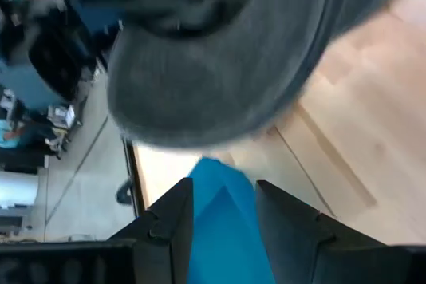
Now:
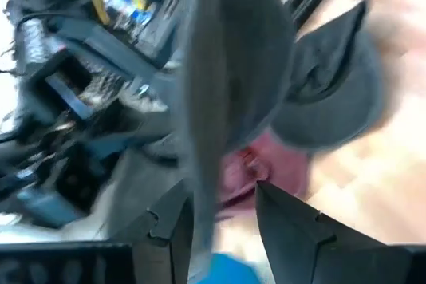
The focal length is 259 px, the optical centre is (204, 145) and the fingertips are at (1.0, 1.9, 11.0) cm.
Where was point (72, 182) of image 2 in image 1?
[48, 58]
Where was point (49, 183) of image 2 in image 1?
[22, 53]
